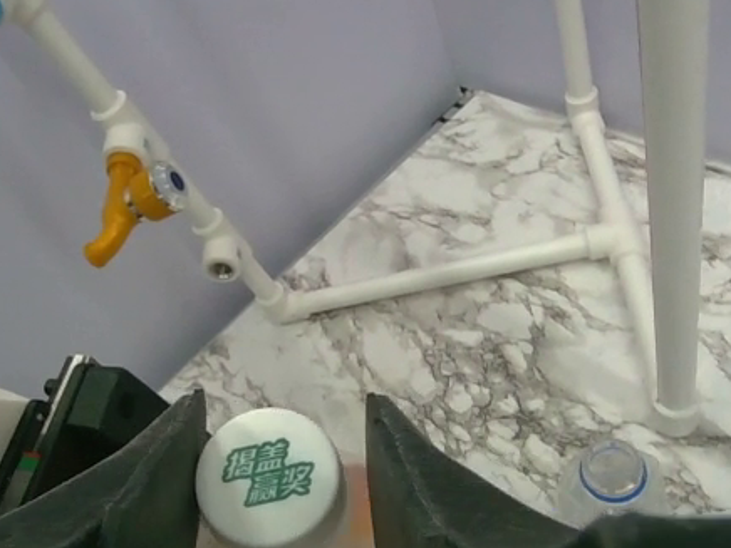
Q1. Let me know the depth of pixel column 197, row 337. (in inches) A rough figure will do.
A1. Roughly 32 in.

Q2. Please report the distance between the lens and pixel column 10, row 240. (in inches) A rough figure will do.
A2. Roughly 24 in.

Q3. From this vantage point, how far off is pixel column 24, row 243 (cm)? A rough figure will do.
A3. Around 62 cm.

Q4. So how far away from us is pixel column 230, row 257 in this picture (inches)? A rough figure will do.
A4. I'd estimate 25 in.

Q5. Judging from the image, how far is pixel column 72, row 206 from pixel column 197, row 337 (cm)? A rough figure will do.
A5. I'd say 24 cm.

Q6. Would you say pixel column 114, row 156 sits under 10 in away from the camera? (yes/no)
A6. no

